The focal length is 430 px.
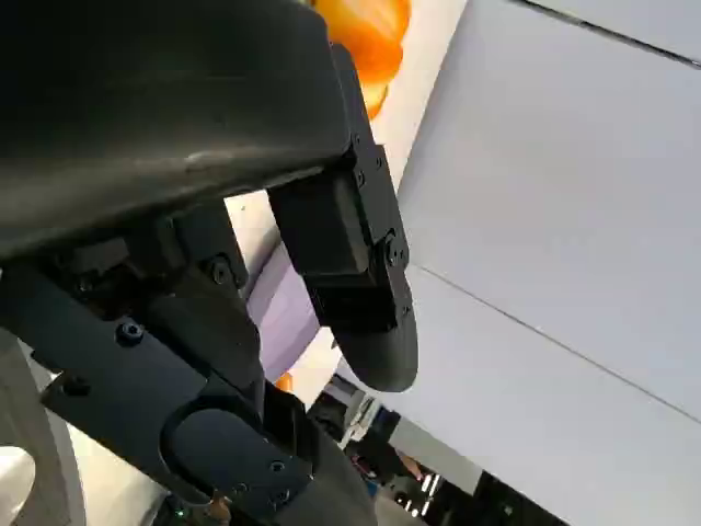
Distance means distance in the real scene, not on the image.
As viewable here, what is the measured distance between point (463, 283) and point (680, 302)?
0.973 ft

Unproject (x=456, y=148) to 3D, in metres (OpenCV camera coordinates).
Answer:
(0.145, -0.169, 0.625)

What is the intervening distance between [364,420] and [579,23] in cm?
175.2

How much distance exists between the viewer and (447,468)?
5.566 feet

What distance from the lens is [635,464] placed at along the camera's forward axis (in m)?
0.714

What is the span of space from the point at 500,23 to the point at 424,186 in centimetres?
24.3

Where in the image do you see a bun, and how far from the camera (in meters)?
(370,38), 0.236 meters

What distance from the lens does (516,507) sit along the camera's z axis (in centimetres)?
412.7

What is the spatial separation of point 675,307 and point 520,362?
0.245 meters

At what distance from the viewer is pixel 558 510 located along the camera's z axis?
851mm

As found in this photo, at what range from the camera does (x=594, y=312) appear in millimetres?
633

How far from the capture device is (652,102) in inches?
19.26

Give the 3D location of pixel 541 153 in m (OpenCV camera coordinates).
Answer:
(0.246, -0.148, 0.572)

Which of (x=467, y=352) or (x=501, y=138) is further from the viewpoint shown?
(x=467, y=352)

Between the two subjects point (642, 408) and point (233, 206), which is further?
point (642, 408)

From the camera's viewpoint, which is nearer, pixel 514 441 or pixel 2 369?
pixel 514 441

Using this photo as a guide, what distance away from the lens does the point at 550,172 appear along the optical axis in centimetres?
57.6

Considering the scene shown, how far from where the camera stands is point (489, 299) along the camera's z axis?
71.4 centimetres
